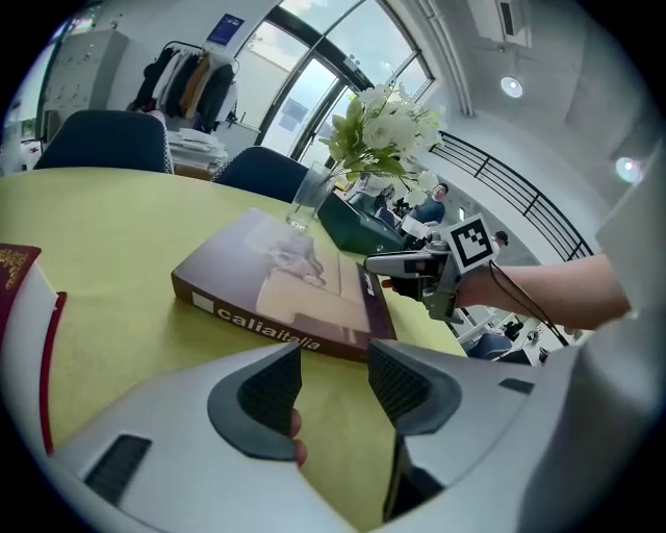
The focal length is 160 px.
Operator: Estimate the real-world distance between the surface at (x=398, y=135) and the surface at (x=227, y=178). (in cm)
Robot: 36.0 centimetres.
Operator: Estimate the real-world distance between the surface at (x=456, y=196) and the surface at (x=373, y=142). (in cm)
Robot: 522.2 centimetres.
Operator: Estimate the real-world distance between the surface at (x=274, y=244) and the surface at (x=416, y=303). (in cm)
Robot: 38.2 centimetres.
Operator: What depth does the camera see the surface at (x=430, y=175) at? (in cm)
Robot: 21.3 centimetres.
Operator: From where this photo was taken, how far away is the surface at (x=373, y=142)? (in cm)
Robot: 15.2 centimetres.
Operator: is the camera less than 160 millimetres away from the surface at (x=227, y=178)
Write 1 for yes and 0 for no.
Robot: 0
